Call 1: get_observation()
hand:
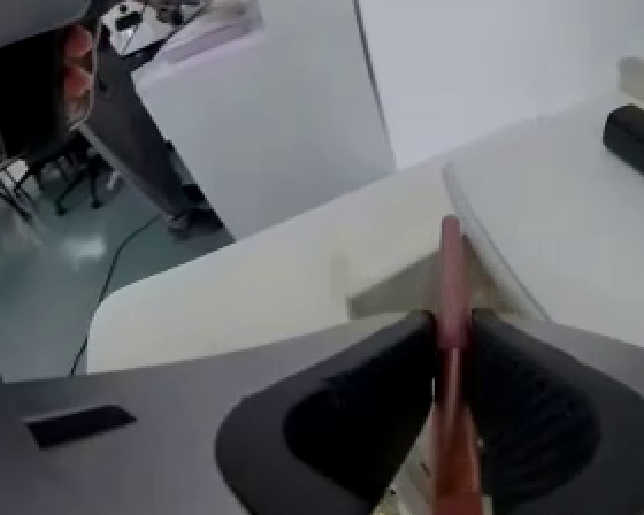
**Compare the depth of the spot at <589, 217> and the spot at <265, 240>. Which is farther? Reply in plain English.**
Depth comparison of the spot at <589, 217> and the spot at <265, 240>: the farther is the spot at <265, 240>.

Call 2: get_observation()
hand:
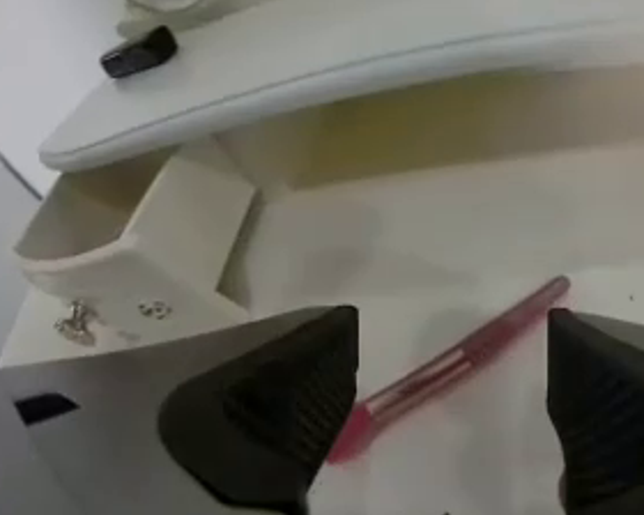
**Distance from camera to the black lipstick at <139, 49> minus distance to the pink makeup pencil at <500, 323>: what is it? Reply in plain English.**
The black lipstick at <139, 49> is farther from the camera than the pink makeup pencil at <500, 323> by 79 millimeters.

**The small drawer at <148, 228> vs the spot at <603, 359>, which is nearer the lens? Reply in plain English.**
Weighing the small drawer at <148, 228> against the spot at <603, 359> for camera distance, the nearer is the spot at <603, 359>.

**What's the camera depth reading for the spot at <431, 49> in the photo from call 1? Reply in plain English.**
The photo places the spot at <431, 49> in the photo from call 1 at a depth of 477 millimeters.

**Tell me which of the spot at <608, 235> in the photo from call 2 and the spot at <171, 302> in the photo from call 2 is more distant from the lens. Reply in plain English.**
Of the spot at <608, 235> in the photo from call 2 and the spot at <171, 302> in the photo from call 2, the camera is farther from the spot at <171, 302> in the photo from call 2.

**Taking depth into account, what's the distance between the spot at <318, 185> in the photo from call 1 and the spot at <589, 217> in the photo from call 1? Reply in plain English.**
In the real scene, the spot at <318, 185> in the photo from call 1 and the spot at <589, 217> in the photo from call 1 are separated by 1127 millimeters, point to point.

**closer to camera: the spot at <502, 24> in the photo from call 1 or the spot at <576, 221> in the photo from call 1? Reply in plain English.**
Measured from the camera, the closer of the spot at <502, 24> in the photo from call 1 and the spot at <576, 221> in the photo from call 1 is the spot at <576, 221> in the photo from call 1.

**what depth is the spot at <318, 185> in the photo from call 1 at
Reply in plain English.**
Judging by eye, the spot at <318, 185> in the photo from call 1 is 1204 millimeters from the camera.

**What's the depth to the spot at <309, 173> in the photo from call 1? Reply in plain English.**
The depth of the spot at <309, 173> in the photo from call 1 is 1164 millimeters.

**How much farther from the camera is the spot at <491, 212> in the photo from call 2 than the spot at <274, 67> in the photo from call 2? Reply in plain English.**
From the viewpoint, the spot at <491, 212> in the photo from call 2 is farther than the spot at <274, 67> in the photo from call 2 by approximately 22 millimeters.

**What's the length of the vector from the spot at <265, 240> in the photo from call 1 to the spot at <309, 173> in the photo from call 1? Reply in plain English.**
The actual distance between the spot at <265, 240> in the photo from call 1 and the spot at <309, 173> in the photo from call 1 is close to 891 millimeters.

